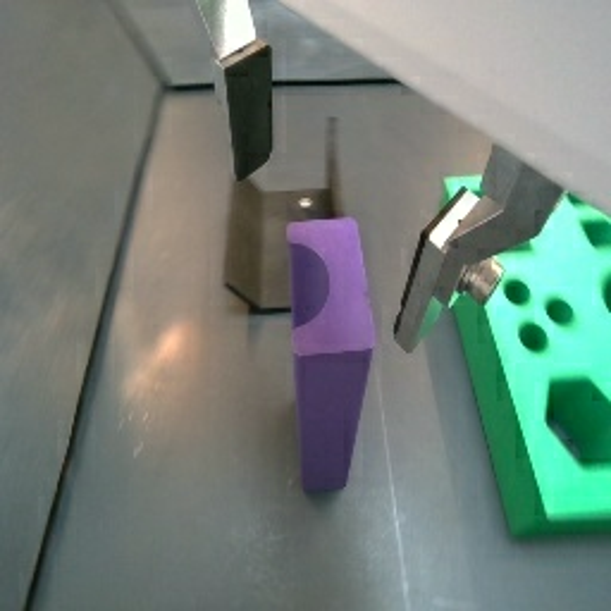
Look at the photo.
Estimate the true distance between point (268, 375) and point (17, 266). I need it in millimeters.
217 mm
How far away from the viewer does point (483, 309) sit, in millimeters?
291 mm
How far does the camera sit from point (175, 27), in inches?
21.2 in
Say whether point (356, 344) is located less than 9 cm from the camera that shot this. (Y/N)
N
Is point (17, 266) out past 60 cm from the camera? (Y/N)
N
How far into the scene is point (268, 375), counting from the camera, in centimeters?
32.2 cm
